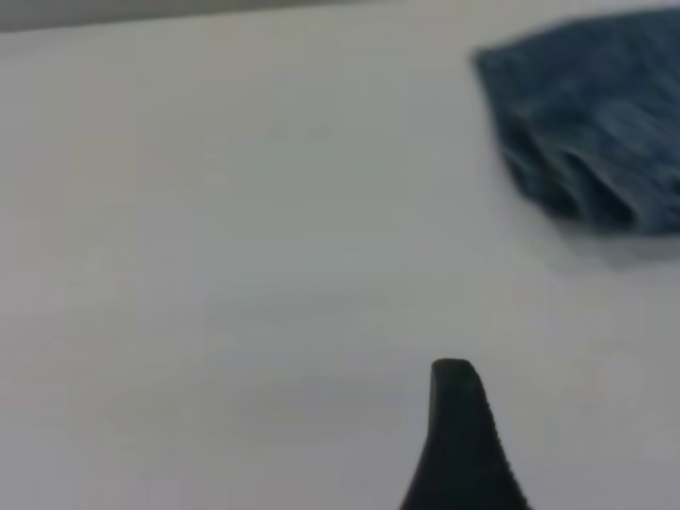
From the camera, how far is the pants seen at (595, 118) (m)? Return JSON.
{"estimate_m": 0.584}
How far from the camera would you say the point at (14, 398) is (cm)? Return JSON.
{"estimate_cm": 46.1}
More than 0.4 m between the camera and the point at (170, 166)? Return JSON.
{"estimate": true}
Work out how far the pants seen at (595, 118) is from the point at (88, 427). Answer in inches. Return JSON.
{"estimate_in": 19.1}
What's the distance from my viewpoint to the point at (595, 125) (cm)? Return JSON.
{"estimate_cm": 58.0}
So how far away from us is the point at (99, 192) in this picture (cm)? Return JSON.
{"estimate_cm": 56.3}
